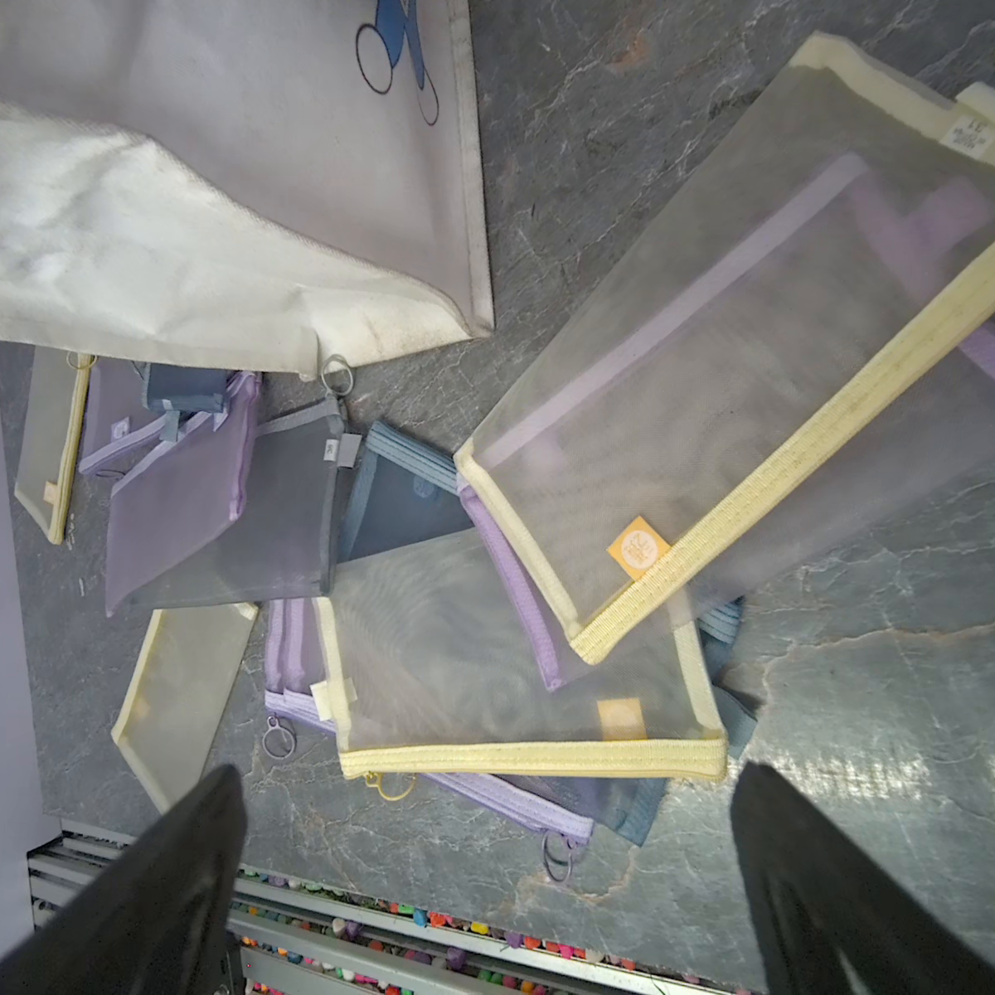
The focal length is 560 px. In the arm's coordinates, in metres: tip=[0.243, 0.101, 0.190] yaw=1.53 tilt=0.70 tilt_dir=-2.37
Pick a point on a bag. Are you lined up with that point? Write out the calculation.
Bag: pixel (801, 284)
Spot straight below the gripper: (697, 611)
Offset right in the picture ≈ 0.037 m
Offset up in the picture ≈ 0.122 m
Picture right, in the arm's axes = (cos(yaw), sin(yaw)) = (cos(1.53), sin(1.53)) = (0.041, 0.999)
Picture up, in the arm's axes = (-sin(yaw), cos(yaw)) = (-0.999, 0.041)
Move = offset right · picture right + offset up · picture up = 0.037 · (0.041, 0.999) + 0.122 · (-0.999, 0.041) = (-0.120, 0.042) m
New position = tip + move = (0.243, 0.101) + (-0.120, 0.042) = (0.123, 0.143) m
Distance to move = √((-0.120)² + 0.042²) = 0.127 m
Lined up (within 0.02 m)? 0.127 ≥ 0.02, so no
